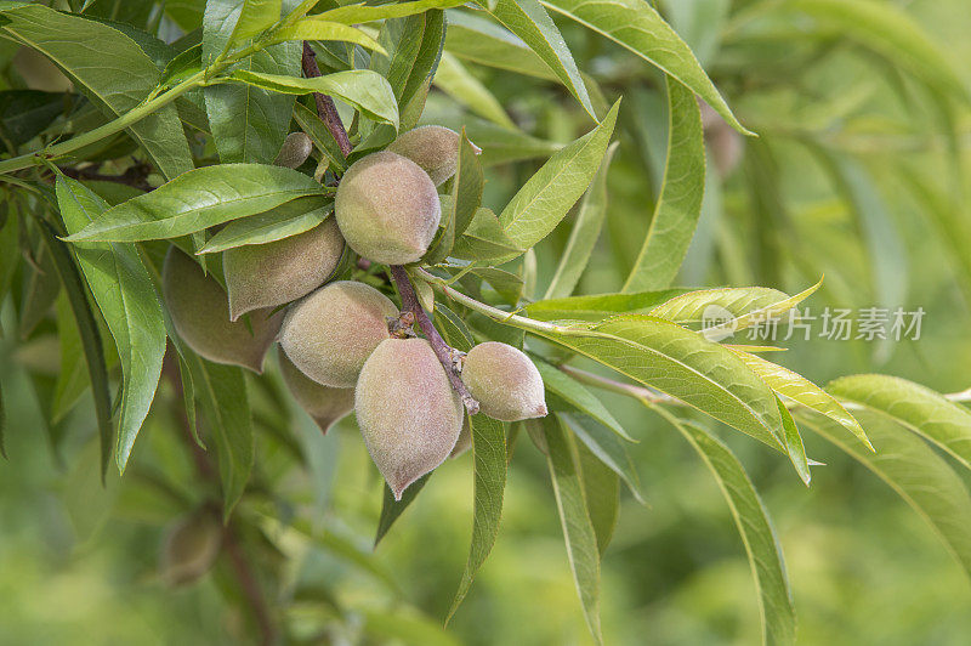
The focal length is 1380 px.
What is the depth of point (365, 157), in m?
0.38
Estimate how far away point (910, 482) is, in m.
0.48
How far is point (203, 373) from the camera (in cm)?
48.4
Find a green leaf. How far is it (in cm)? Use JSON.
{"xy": [119, 310], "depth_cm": 37.7}
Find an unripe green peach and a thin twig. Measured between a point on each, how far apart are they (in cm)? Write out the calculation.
Unripe green peach: pixel (407, 411), depth ~ 36.9 cm
Thin twig: pixel (432, 335), depth ~ 39.0 cm
Gap across the image ~ 2.1 cm
Depth gap = 39.0 - 36.9 = 2.1 cm
Total distance = sqrt(gap across the image**2 + depth gap**2) = sqrt(2.1**2 + 2.1**2) = 3.0 cm
